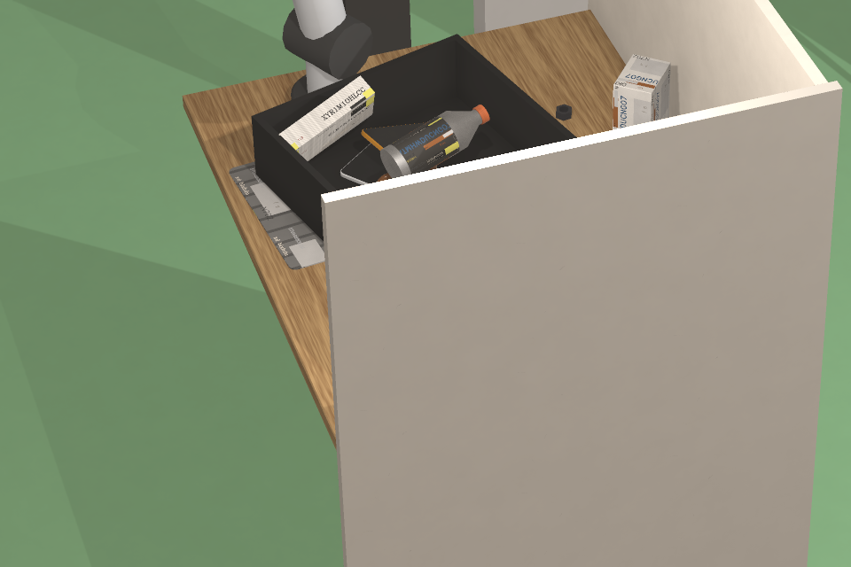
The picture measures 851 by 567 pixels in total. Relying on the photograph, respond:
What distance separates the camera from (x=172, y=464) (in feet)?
19.252

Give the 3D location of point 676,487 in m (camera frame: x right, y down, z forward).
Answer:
(0.391, 0.318, 4.812)

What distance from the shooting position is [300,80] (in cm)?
523.5

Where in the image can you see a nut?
[564, 112]

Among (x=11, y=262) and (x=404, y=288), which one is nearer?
(x=404, y=288)

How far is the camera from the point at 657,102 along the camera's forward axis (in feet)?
16.349

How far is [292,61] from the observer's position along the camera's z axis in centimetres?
685.5

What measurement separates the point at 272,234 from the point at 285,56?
194.8 cm

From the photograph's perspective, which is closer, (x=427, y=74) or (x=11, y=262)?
(x=427, y=74)

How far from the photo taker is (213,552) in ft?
18.651

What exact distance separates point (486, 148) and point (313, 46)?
0.332 meters

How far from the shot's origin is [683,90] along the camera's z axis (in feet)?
16.522

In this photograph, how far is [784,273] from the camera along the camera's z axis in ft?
15.084

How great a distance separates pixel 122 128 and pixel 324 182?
1879 mm

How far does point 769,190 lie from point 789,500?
25.56 inches

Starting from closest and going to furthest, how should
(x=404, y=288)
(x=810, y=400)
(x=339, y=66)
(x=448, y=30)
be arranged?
(x=404, y=288) → (x=810, y=400) → (x=339, y=66) → (x=448, y=30)

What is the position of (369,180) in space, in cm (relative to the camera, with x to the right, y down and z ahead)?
(-9.2, -16.9, 505.5)

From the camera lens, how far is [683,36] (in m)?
4.975
